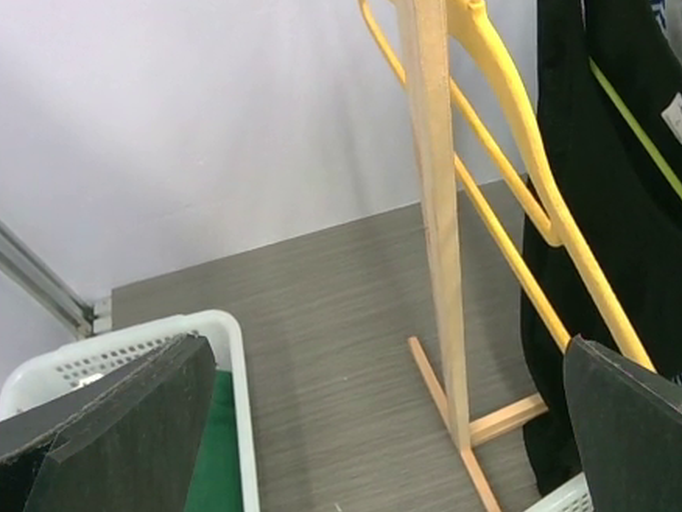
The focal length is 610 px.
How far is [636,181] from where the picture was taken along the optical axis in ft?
1.069

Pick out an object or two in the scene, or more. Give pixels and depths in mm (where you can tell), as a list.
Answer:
- small white label (681, 119): 297 mm
- bare yellow hanger (502, 81)
- wooden rack post (432, 176): 288 mm

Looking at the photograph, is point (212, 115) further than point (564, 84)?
Yes

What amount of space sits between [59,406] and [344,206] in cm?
73.8

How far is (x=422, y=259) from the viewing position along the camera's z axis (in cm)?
79.6

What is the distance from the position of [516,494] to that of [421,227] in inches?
14.38

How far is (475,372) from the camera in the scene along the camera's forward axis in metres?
0.690

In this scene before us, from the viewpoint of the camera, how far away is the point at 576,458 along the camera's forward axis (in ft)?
1.840

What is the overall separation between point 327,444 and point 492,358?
0.212 meters

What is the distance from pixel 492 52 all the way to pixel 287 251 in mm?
637

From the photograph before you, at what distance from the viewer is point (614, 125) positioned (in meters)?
0.349

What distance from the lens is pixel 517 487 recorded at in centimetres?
60.7

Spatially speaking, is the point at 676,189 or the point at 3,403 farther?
the point at 3,403

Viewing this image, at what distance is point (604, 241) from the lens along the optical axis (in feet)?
1.233

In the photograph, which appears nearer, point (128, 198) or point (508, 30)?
point (508, 30)

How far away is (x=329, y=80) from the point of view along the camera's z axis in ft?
2.203

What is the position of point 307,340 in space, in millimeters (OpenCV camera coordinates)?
(-40, 104, 761)

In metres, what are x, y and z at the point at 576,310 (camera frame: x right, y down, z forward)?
(0.182, 0.042, 0.454)
